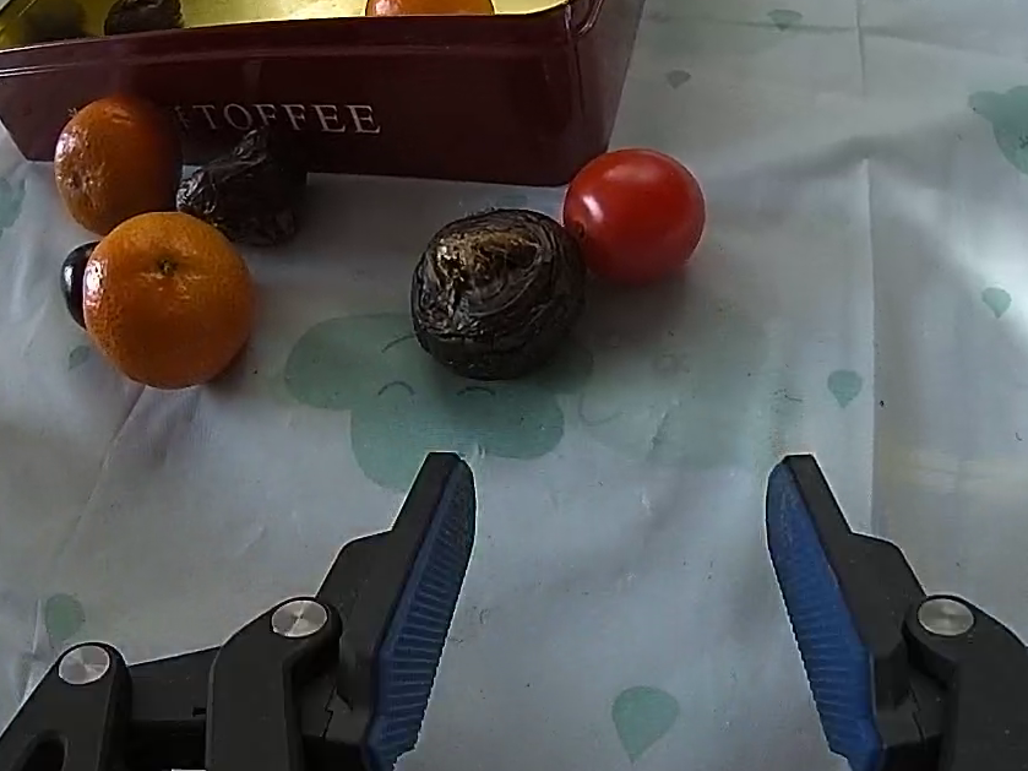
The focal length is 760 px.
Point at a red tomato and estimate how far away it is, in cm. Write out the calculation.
Location: (636, 215)
Edges: (603, 155), (673, 275)
Size in pixels = √((673 - 603)² + (275 - 155)²) = 139 px
Real size ≈ 3.0 cm
Depth = focal length × real size / size in pixels = 760 × 3.0 / 139 = 16.4 cm
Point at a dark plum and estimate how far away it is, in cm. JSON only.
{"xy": [75, 282], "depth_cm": 15.5}
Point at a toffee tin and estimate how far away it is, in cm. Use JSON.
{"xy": [330, 117], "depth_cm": 18.4}
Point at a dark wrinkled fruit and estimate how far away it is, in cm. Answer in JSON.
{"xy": [498, 292], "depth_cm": 14.7}
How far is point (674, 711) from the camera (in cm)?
11.6
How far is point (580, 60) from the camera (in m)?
0.170
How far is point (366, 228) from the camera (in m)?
0.188
